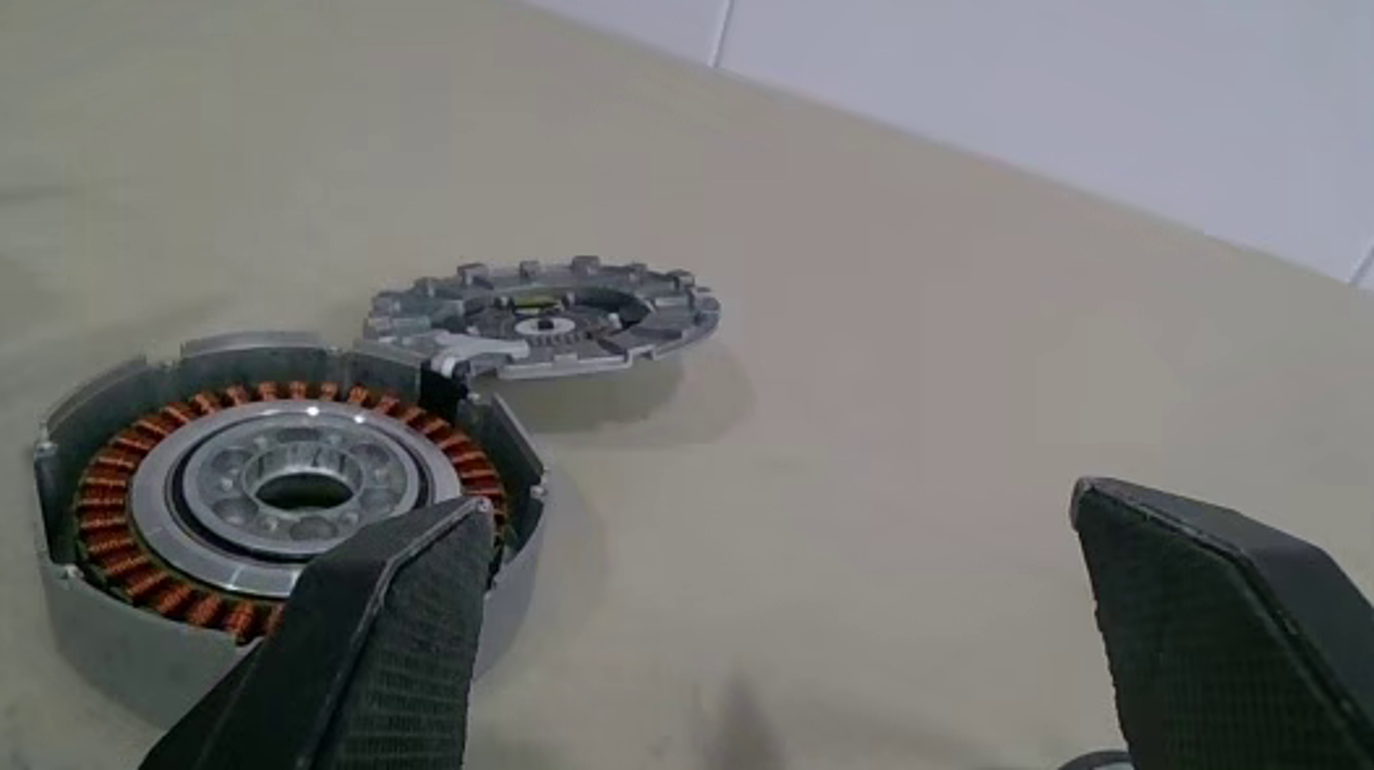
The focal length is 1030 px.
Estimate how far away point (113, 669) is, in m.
0.16
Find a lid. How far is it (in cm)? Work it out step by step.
Position in the image: (531, 319)
Edge pixels: (364, 331), (716, 306)
Span in the image = sqrt((716 - 364)**2 + (331 - 306)**2) = 353 px
Actual span ~ 8.7 cm
Distance from the camera = focal length * actual span / span in the image = 1030 * 8.7 / 353 = 25.4 cm
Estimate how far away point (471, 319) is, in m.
0.24
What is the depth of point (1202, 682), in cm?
7.6
